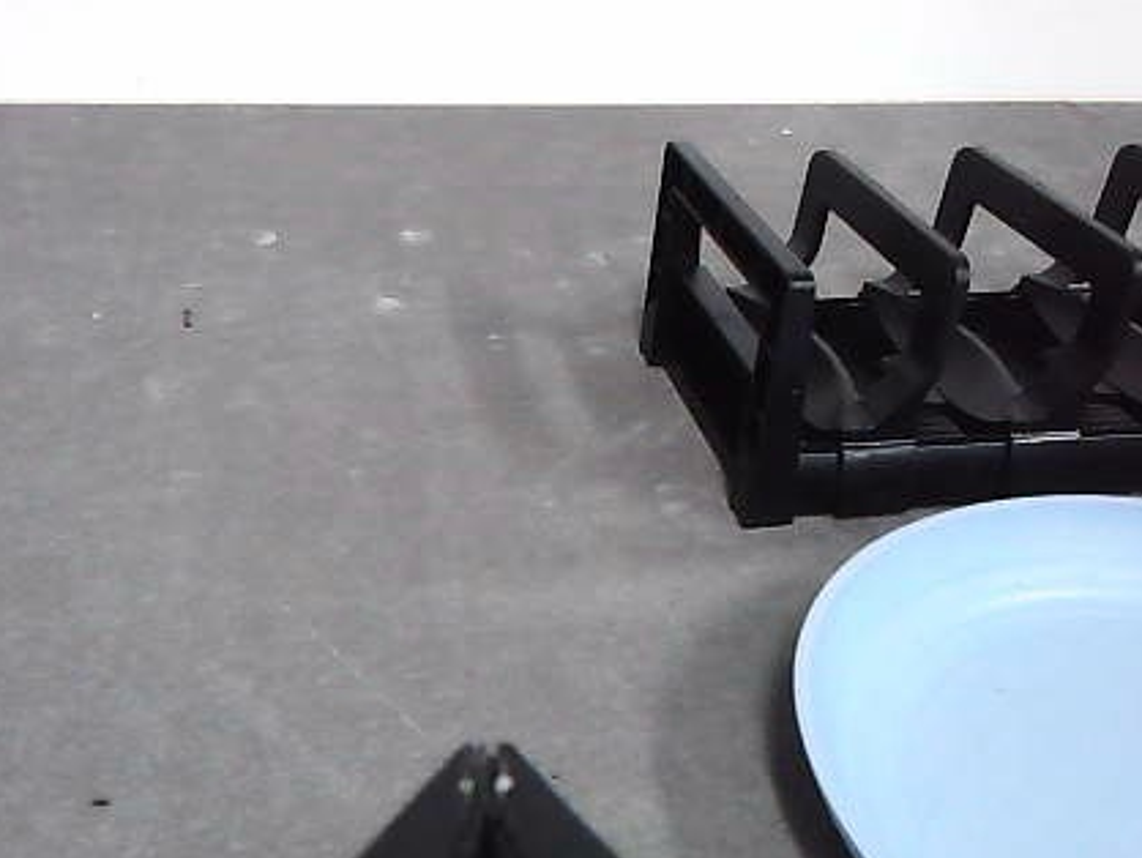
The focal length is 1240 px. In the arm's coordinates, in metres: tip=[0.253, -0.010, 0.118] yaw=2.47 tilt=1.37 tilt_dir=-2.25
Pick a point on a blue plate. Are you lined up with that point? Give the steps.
Blue plate: pixel (1069, 700)
Going straight down, the gripper lands: below the image
Gap right in the image ≈ 0.148 m
Gap up in the image ≈ 0.141 m
Image right, in the arm's axes = (cos(yaw), sin(yaw)) = (cos(2.47), sin(2.47)) = (-0.783, 0.622)
Image up, in the arm's axes = (-sin(yaw), cos(yaw)) = (-0.622, -0.783)
Move = gap right × image right + gap up × image up = 0.148 × (-0.783, 0.622) + 0.141 × (-0.622, -0.783) = (-0.204, -0.018) m
Target = tip + move = (0.253, -0.010) + (-0.204, -0.018) = (0.049, -0.028) m
Length of the move = √((-0.204)² + (-0.018)²) = 0.205 m
Lined up (within 0.02 m)? 0.205 ≥ 0.02, so no
